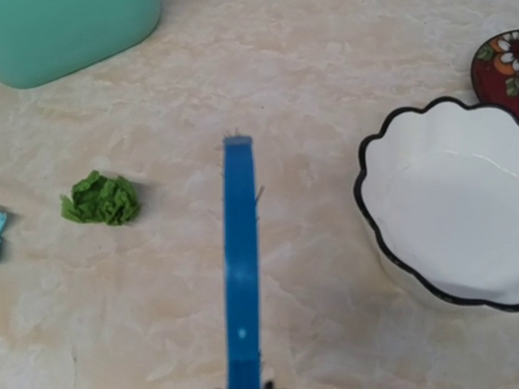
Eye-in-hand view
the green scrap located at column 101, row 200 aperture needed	0.032 m.
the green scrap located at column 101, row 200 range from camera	0.288 m.
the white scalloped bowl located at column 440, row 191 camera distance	0.279 m.
